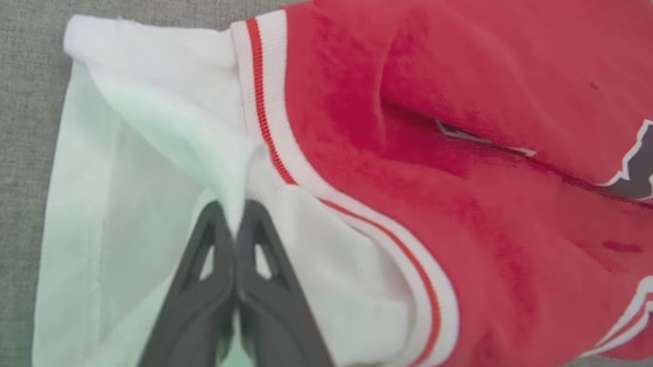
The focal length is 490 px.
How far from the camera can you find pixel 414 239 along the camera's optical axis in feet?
0.408

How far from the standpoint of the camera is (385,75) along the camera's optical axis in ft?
0.501

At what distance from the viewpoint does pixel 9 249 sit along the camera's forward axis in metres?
0.119

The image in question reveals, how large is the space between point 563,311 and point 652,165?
0.335ft

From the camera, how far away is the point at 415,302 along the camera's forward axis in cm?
11.2

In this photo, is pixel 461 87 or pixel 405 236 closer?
pixel 405 236

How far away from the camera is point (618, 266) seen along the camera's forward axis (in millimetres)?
195

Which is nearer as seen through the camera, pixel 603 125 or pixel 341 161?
pixel 341 161

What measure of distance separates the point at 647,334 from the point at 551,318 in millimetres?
89

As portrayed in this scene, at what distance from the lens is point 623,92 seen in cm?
23.0

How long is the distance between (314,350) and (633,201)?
7.64 inches

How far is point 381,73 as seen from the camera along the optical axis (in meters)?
0.149

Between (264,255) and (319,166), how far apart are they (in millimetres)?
59

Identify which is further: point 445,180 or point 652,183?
point 652,183

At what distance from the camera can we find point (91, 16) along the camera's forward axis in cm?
13.3

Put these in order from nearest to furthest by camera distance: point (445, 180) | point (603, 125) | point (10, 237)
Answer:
point (10, 237) < point (445, 180) < point (603, 125)

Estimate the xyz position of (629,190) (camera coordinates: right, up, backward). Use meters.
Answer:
(0.115, -0.002, -0.208)

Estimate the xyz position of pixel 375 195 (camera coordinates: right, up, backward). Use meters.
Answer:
(0.013, -0.003, -0.139)

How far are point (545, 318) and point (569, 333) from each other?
0.013 meters

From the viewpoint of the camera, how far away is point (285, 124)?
0.139 metres

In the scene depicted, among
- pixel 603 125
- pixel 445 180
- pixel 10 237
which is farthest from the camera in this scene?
pixel 603 125

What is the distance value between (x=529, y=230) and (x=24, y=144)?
14.5 centimetres

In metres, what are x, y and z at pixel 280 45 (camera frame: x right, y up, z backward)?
(-0.013, 0.040, -0.140)
